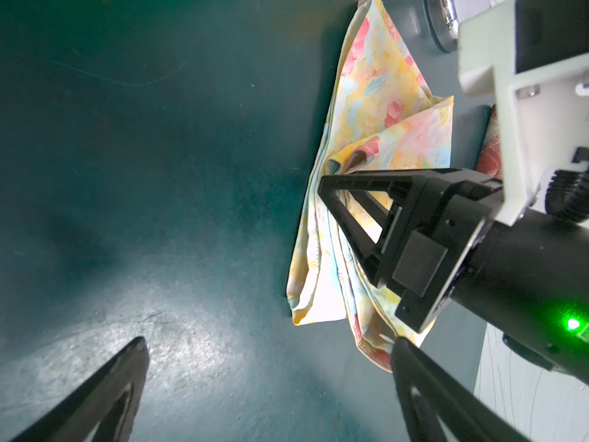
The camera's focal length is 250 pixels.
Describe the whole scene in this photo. A dark green, shiny surface fills much of the view, with a crumpled piece of colourful floral cloth lying on it. A black robotic gripper on an arm with a glowing green light reaches in from the right over the cloth. Two dark gripper fingers stick up from the bottom edge, and part of a white device shows at the upper right.
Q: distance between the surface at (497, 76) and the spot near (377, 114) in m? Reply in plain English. I'd say 0.126 m.
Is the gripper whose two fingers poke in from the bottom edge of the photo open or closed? It is open.
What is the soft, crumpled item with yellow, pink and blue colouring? It is a piece of floral-patterned fabric.
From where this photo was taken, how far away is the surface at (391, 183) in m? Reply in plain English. Around 0.149 m.
